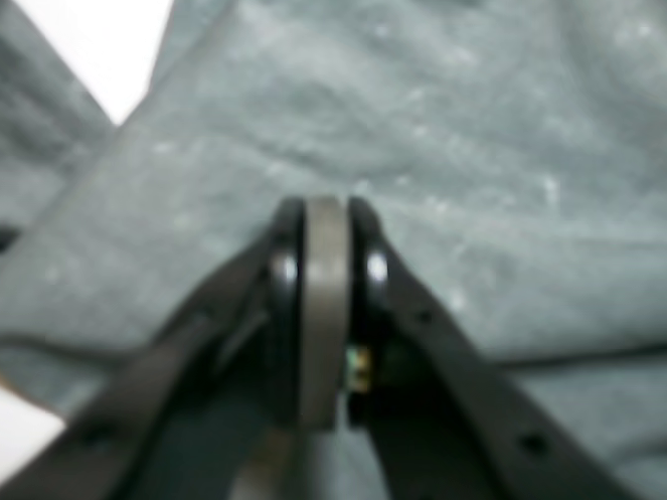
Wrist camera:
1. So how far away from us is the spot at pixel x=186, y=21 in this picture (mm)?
Approx. 161mm
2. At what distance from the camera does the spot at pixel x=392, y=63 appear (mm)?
Approx. 165mm
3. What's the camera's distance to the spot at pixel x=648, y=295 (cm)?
Approx. 15.0cm
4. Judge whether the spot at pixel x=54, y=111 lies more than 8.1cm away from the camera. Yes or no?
Yes
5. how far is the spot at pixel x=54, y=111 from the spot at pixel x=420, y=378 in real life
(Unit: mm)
Approx. 130mm
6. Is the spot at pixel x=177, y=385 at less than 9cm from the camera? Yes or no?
Yes
